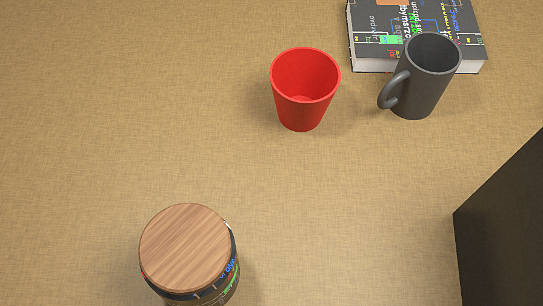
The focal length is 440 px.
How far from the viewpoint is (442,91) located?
0.538 m

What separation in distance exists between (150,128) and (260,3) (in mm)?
272

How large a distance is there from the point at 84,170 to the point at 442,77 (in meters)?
0.445

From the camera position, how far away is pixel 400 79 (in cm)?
51.4

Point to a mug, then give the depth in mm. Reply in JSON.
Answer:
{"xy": [419, 81], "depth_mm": 517}

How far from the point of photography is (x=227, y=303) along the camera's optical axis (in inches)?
18.33

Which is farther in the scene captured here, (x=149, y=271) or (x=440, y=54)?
(x=440, y=54)

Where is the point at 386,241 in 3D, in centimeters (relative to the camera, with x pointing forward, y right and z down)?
(50.2, 13.3, 10.2)

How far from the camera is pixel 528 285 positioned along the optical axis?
13.81 inches

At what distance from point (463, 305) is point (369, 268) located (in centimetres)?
10.4

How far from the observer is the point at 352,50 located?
628mm

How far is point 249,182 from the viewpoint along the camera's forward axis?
0.535m

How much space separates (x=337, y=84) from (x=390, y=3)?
0.730 ft

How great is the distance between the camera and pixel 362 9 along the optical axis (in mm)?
638

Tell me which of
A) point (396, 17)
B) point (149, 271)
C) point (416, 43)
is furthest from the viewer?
point (396, 17)

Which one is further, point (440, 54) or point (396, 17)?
point (396, 17)

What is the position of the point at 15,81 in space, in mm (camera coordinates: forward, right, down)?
(604, -356, -100)

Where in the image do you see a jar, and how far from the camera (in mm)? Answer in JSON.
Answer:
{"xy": [189, 256], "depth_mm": 381}

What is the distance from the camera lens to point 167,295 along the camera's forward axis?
38.2cm

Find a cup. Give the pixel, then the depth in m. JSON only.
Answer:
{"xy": [303, 84], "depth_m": 0.578}
